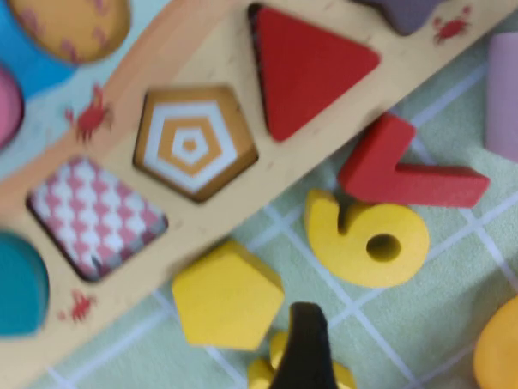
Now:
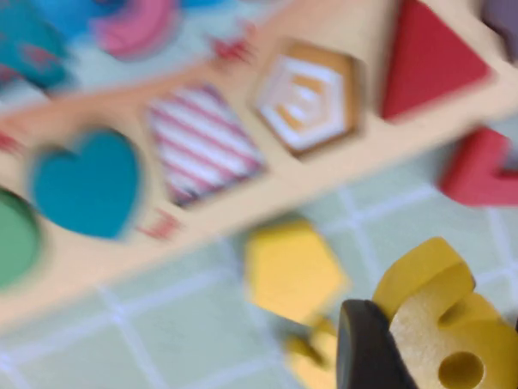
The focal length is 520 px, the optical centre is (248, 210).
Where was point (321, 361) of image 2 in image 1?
hidden
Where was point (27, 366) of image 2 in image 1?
out of view
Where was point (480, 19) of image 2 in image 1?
out of view
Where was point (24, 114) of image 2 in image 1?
out of view
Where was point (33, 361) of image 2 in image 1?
out of view
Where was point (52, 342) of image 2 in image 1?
out of view
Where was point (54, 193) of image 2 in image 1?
out of view
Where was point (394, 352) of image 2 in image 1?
on the gripper
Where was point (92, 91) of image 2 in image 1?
out of view
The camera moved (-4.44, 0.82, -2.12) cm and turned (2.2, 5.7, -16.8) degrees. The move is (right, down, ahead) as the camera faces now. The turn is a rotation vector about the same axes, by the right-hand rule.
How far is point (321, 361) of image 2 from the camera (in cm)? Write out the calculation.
Match in image 1: hidden, so can't triangulate
Depth by eye: about 19.0 cm
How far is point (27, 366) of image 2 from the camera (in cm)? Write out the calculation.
Match in image 1: out of view, so can't triangulate
Depth by eye: about 20.6 cm
